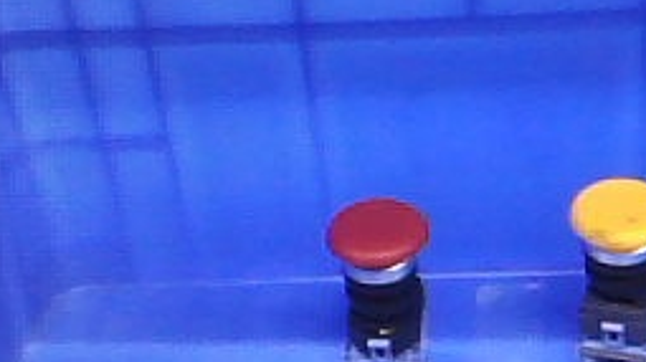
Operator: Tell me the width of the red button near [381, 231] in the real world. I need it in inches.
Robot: 1.5 inches
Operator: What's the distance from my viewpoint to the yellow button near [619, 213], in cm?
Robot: 45.2 centimeters
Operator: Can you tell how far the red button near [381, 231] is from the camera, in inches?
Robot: 18.0 inches
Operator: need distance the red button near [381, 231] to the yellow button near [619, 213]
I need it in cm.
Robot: 8.8 centimeters
